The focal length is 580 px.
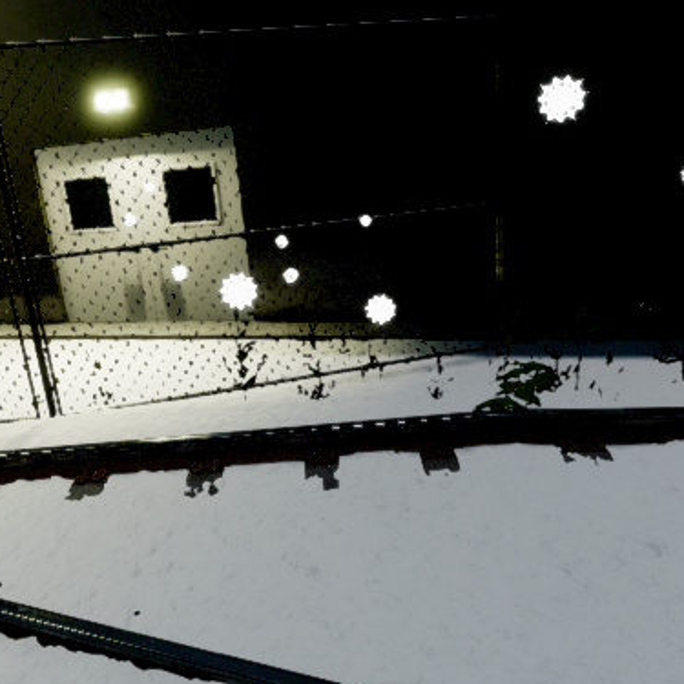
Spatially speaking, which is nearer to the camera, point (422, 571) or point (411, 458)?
point (422, 571)

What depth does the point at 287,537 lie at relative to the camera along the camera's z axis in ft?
9.73

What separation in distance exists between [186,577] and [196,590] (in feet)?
0.35

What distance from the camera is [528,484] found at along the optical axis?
10.7 feet

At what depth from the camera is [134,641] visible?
7.32ft

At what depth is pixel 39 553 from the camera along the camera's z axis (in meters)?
2.96

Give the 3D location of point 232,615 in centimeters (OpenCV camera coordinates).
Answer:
(-47, 115, 248)

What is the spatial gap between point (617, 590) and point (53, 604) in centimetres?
242

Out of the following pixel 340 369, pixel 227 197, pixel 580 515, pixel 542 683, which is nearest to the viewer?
pixel 542 683

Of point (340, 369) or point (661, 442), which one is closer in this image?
point (661, 442)

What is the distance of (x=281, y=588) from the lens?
261cm

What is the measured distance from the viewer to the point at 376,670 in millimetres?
2164

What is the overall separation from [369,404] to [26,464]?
238 centimetres

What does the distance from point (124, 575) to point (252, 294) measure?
1456 millimetres

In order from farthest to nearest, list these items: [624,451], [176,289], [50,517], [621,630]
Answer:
[176,289]
[624,451]
[50,517]
[621,630]

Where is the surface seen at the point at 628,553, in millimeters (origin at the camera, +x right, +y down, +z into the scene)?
(1249, 929, 2745)

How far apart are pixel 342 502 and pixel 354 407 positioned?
47.5 inches

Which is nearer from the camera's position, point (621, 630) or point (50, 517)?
point (621, 630)

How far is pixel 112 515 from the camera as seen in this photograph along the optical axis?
326cm

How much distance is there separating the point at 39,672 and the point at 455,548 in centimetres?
182

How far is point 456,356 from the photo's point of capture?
238 inches

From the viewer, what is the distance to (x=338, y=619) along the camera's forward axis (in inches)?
94.9

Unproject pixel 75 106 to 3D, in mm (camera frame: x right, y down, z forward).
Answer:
(-3470, -3051, 7166)
